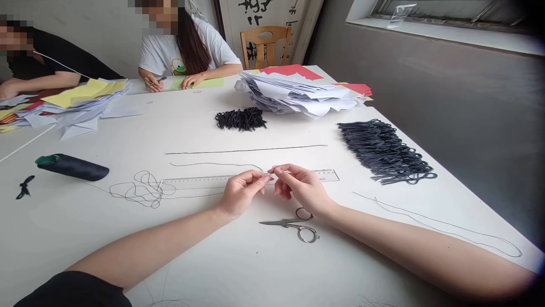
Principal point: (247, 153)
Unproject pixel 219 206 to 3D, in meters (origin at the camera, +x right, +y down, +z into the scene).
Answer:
(-0.048, 0.120, 0.231)

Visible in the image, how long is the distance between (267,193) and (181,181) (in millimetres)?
209

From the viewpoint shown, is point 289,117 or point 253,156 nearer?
point 253,156

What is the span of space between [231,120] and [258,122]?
94 millimetres

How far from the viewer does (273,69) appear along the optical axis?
0.792 meters

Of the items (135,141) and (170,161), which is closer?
(170,161)

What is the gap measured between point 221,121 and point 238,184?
1.060 feet

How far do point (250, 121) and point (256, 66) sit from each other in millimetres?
1279

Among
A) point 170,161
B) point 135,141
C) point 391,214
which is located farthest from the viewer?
point 135,141

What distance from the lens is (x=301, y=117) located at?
0.456 m

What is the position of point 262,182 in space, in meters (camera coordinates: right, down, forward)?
(0.027, 0.066, 0.241)

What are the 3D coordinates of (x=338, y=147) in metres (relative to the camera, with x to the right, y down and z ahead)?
(0.247, -0.023, 0.363)

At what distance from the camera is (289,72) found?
0.729m

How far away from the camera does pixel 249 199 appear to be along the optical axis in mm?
224

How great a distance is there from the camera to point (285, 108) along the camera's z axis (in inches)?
16.46

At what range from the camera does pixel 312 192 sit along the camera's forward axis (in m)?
0.209

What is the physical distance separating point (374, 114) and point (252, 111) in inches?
15.79

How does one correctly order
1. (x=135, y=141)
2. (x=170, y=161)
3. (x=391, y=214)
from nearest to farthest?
(x=391, y=214), (x=170, y=161), (x=135, y=141)

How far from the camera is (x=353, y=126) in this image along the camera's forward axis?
15.57 inches

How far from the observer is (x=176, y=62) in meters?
0.785

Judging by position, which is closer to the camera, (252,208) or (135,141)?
(252,208)

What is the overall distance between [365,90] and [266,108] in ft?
1.523

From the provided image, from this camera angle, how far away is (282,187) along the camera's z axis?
24.8 cm
